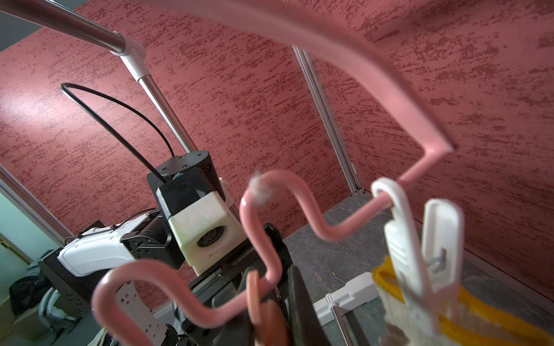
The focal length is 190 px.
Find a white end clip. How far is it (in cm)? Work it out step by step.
Pixel: (430, 279)
Endpoints: (392, 261), (463, 241)
Apparent span = √((463 − 392)² + (261 − 241)²) = 74 px
Physical span ≈ 2.9 cm
Depth = focal length × physical span / apparent span = 190 × 2.9 / 74 = 7.4 cm
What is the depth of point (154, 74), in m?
0.628
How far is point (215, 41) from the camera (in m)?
0.636
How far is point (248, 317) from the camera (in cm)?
6.2
